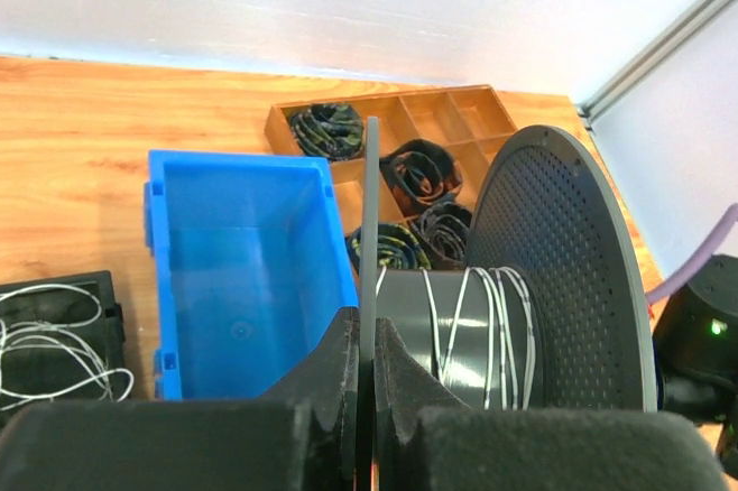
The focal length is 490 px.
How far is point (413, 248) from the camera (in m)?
0.52
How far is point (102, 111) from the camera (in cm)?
50.3
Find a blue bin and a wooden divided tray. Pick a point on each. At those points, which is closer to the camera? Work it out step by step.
Blue bin: at (240, 210), depth ≈ 47.5 cm
Wooden divided tray: at (454, 117), depth ≈ 66.8 cm
Compare the depths: 47.5 < 66.8
Closer: blue bin
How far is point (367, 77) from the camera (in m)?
0.69
